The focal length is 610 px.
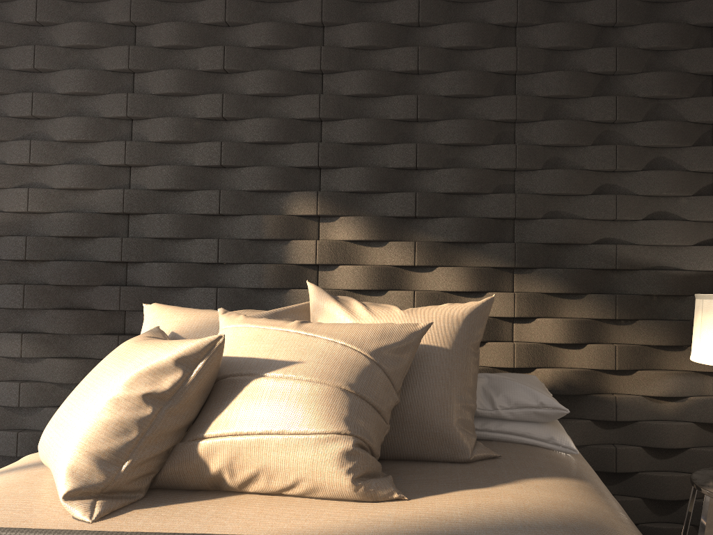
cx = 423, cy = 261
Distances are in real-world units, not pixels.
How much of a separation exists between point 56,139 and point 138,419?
171 centimetres

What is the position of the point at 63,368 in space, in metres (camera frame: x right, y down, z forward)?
(-1.46, 0.43, 2.48)

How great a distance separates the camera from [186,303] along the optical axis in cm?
251

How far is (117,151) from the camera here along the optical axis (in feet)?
8.27

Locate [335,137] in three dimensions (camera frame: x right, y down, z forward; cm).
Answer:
(-36, -51, 252)

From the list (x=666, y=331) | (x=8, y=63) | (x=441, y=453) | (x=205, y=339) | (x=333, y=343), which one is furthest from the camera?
(x=8, y=63)

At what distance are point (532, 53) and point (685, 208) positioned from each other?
0.88 metres

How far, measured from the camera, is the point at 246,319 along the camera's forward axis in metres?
1.72

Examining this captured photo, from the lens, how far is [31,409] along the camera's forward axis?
252 centimetres

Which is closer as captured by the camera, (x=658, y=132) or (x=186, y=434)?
(x=186, y=434)

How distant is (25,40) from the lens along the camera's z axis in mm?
2585

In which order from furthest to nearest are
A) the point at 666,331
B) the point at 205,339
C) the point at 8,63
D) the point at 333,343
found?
the point at 8,63 → the point at 666,331 → the point at 333,343 → the point at 205,339

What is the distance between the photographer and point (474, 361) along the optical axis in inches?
74.2

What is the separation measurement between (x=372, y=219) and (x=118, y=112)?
1.15m

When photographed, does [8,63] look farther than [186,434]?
Yes

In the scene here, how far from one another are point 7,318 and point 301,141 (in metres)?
1.42

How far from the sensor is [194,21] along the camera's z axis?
2562 mm

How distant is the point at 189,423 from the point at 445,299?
1217 millimetres

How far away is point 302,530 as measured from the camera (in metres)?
1.23

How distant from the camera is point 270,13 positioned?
256cm

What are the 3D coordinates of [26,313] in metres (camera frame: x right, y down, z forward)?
(-1.65, 0.21, 2.54)

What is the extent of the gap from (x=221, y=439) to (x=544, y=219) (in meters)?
1.53

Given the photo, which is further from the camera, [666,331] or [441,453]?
[666,331]
